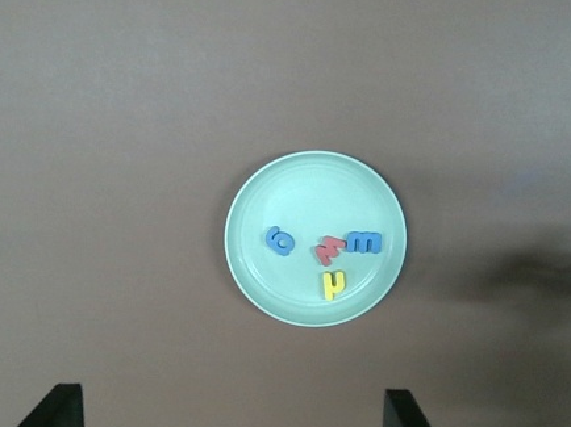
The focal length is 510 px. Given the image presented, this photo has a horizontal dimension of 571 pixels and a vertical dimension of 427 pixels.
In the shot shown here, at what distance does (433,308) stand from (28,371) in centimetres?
50.3

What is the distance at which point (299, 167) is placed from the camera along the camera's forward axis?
56.4 centimetres

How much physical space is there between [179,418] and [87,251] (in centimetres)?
23.8

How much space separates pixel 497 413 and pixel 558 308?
5.84 inches

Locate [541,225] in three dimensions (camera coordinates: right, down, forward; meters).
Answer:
(0.289, 0.013, 0.584)

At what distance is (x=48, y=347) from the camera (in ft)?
2.016

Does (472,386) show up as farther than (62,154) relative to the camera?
Yes

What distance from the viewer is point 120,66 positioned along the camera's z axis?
55.4 centimetres

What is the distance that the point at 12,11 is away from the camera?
21.41 inches

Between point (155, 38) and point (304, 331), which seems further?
point (304, 331)

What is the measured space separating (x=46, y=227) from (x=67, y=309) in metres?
0.102

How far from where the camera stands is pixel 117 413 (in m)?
0.630

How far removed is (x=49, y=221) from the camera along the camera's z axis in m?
0.586

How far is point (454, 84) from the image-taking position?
55.7 centimetres

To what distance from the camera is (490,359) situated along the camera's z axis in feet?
2.012

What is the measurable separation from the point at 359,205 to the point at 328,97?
124mm

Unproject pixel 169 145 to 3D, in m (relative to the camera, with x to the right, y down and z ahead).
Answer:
(-0.131, -0.077, 0.570)

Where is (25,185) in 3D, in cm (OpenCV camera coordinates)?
(-30.1, -3.2, 57.8)

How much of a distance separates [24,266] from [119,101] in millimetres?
229

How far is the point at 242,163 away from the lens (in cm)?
57.3
